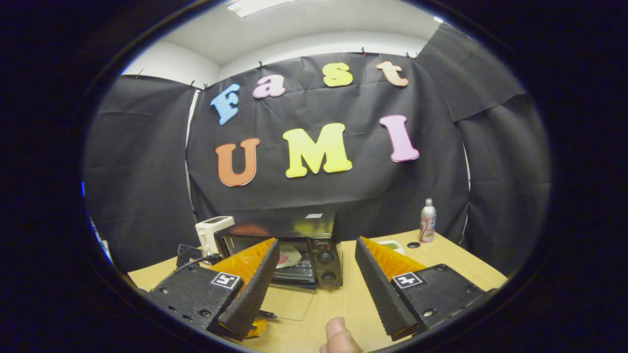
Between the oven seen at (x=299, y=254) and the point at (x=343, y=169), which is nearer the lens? The oven seen at (x=299, y=254).
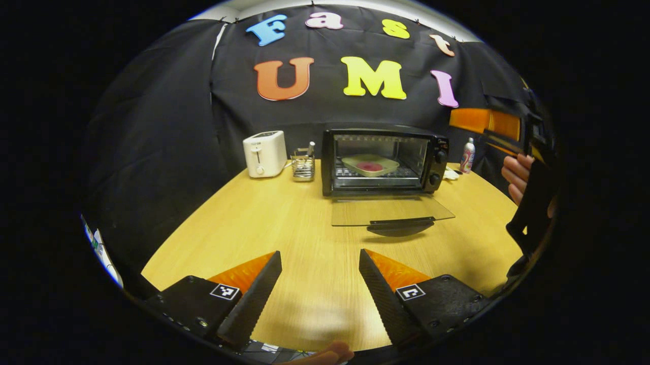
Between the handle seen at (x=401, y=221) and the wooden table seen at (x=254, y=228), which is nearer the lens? The handle.
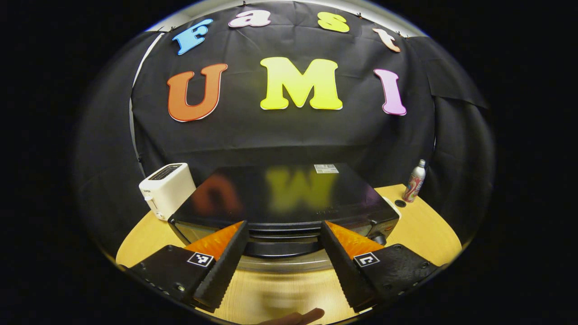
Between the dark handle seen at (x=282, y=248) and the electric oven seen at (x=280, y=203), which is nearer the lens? The dark handle.
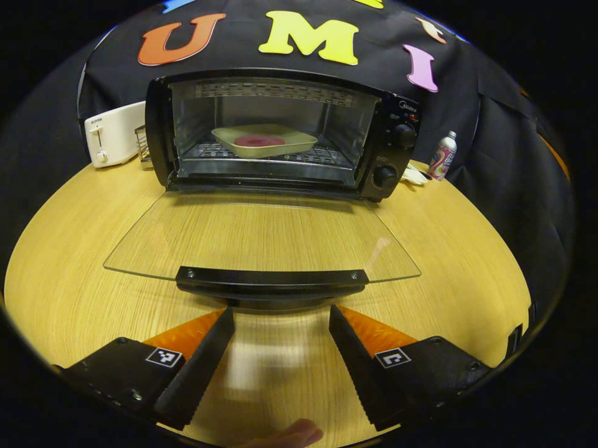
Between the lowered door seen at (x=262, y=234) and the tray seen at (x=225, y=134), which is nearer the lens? The lowered door.
